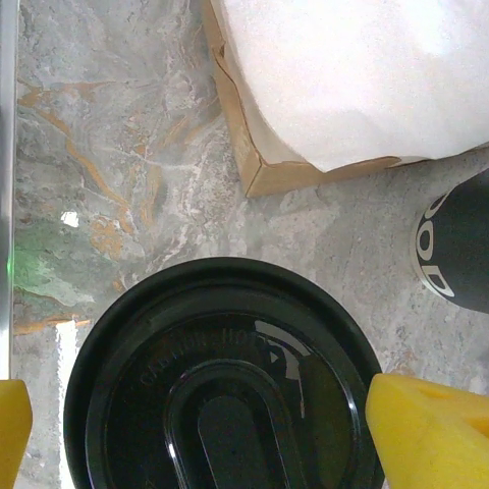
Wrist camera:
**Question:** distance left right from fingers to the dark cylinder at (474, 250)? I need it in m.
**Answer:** 0.110 meters to the right

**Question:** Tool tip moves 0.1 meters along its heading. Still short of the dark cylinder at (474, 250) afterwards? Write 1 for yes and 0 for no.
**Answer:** 0

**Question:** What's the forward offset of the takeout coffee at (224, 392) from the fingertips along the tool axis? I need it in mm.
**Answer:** about 13 millimeters

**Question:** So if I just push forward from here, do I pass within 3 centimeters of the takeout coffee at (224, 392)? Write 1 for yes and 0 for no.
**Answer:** 1

